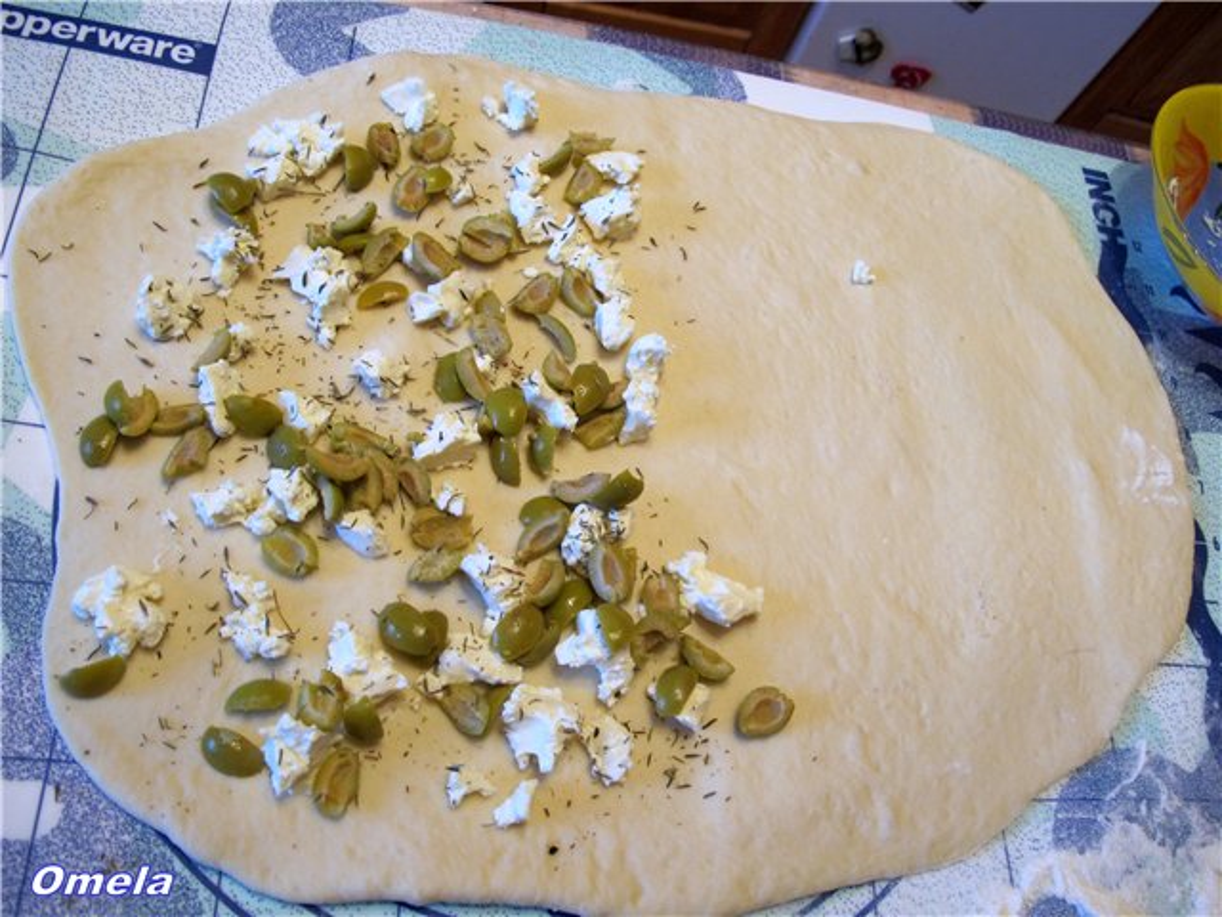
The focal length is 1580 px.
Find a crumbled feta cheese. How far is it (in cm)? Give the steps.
Location: (642, 386)
Opposite edges: (632, 442), (652, 335)
Apparent span = √((652 - 632)² + (442 - 335)²) = 109 px
Real span ≈ 3.9 cm
Depth = focal length × real span / apparent span = 1580 × 3.9 / 109 = 56.5 cm
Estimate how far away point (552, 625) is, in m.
0.53
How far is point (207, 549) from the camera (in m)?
0.52
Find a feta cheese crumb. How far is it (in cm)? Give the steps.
Location: (123, 610)
Opposite edges: (84, 581), (161, 639)
Apparent span = √((161 - 84)² + (639 - 581)²) = 96 px
Real span ≈ 3.1 cm
Depth = focal length × real span / apparent span = 1580 × 3.1 / 96 = 51.0 cm
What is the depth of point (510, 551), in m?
0.54
